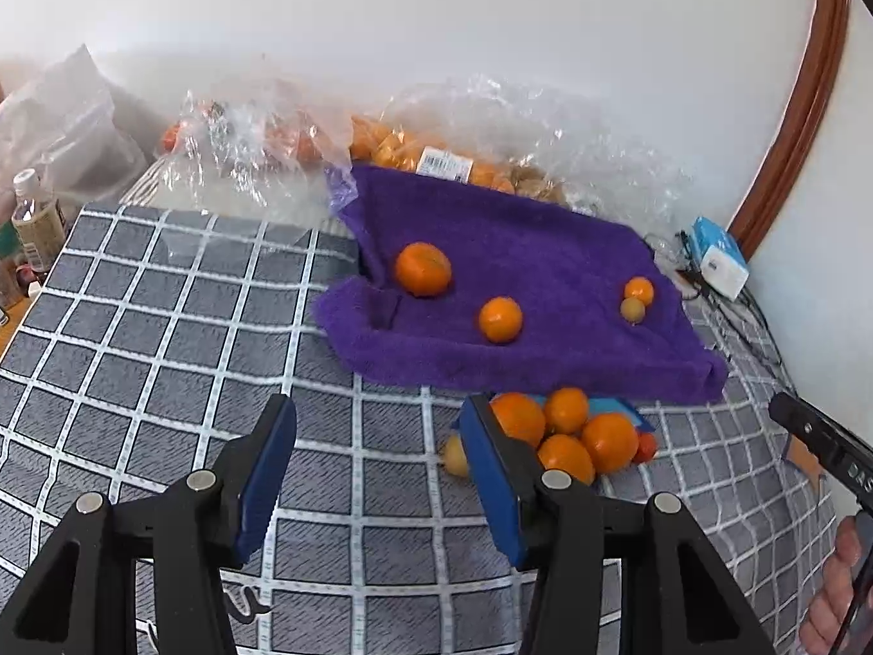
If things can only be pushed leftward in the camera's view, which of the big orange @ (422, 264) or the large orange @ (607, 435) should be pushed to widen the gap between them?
the big orange
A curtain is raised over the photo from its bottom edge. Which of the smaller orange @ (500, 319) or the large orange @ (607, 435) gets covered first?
the large orange
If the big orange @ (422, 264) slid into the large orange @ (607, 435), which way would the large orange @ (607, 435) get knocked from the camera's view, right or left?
right
